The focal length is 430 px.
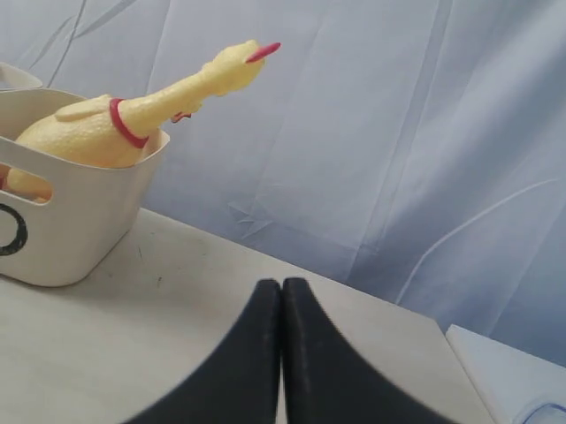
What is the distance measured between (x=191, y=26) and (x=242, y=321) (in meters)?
0.735

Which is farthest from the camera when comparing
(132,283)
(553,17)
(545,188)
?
(545,188)

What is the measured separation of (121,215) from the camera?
0.494m

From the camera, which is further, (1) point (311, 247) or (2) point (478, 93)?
(1) point (311, 247)

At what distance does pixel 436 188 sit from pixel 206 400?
0.792 metres

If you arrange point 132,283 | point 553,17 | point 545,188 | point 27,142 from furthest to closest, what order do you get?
1. point 545,188
2. point 553,17
3. point 132,283
4. point 27,142

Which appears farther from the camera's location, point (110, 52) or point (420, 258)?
point (420, 258)

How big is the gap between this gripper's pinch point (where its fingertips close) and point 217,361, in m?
0.044

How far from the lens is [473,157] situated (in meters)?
0.780

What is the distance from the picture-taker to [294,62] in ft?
2.443

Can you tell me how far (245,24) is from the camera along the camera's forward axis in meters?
0.732

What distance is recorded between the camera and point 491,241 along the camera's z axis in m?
0.822

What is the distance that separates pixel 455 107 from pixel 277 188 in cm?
34.4

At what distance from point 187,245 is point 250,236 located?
0.215m

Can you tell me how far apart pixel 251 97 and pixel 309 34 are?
5.69 inches

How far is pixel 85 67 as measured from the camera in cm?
77.7

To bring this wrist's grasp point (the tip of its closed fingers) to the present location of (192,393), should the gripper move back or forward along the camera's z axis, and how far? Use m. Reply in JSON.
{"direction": "back", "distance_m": 0.053}

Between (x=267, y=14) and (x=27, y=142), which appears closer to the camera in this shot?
(x=27, y=142)

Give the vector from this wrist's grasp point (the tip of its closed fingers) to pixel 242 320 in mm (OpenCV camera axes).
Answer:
(-8, -5, -28)

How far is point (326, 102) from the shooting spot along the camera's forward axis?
30.05 inches

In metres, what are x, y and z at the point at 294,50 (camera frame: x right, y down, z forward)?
(0.022, -0.242, 0.739)

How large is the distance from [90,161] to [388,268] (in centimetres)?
61.6

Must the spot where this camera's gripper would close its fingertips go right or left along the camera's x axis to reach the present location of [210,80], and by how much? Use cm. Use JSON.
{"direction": "left", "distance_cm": 6.2}

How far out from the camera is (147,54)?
76.1cm

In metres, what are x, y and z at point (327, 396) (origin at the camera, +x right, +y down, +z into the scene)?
(0.007, 0.030, 0.065)

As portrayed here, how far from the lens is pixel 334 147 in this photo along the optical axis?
0.786 meters

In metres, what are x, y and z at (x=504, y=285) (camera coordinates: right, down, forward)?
(0.428, 0.177, 0.846)
